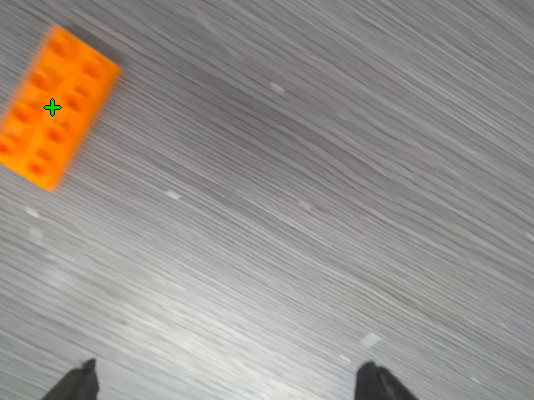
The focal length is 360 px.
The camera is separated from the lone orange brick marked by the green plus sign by 6 inches.
